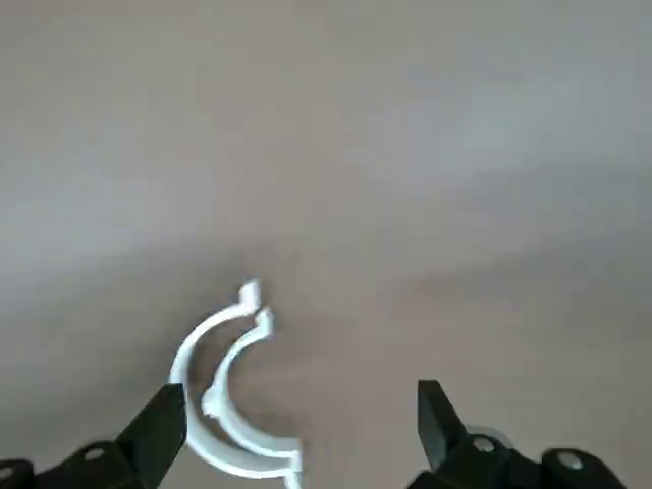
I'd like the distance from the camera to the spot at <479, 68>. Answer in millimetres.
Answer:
364
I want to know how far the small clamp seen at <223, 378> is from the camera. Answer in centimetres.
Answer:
38.7
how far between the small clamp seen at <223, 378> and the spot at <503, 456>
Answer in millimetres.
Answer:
338
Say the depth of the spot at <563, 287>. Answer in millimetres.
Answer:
385
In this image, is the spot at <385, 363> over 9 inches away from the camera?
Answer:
Yes.
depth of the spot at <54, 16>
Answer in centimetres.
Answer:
36.2
